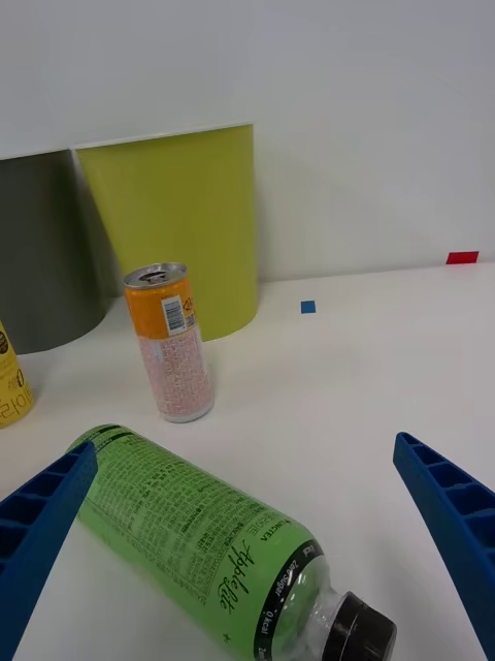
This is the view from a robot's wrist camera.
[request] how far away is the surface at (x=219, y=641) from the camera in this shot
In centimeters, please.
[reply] 18.2 cm
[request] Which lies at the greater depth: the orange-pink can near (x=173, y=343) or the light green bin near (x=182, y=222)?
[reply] the light green bin
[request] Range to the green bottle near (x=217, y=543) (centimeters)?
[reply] 18.8 cm
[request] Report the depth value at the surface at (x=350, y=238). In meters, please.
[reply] 0.601 m
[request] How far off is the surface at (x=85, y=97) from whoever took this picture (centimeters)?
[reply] 52.2 cm
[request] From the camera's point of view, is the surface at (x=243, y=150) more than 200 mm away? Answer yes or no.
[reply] yes
